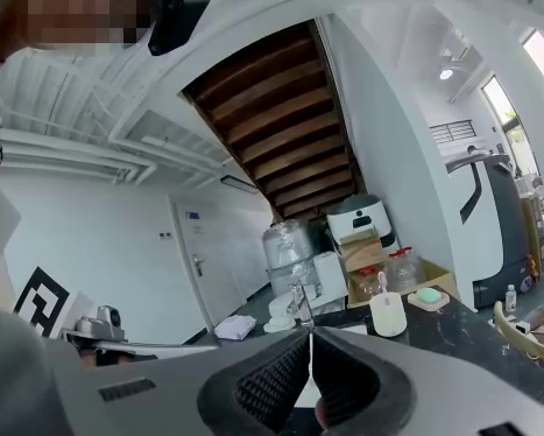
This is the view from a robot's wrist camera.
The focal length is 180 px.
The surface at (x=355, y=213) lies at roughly 1.39 m from the camera.
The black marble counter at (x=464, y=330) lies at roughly 0.19 m from the camera.
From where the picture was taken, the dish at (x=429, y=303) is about 0.35 m away.
